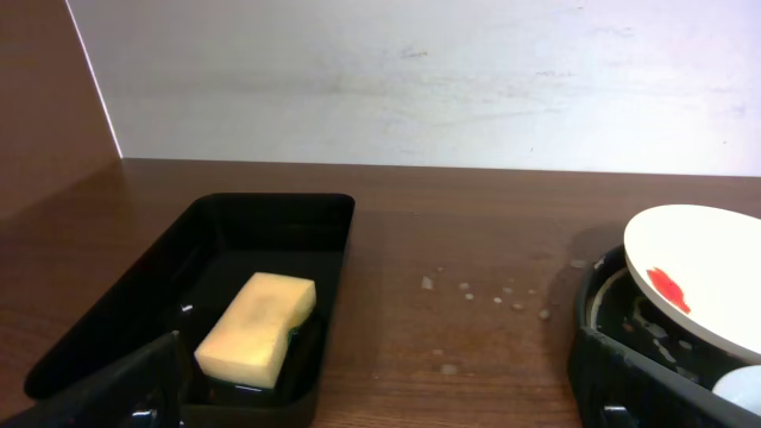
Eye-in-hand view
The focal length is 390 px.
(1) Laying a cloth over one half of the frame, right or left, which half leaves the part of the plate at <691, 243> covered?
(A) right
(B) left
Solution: (A) right
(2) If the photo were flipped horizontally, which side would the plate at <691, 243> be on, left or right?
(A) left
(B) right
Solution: (A) left
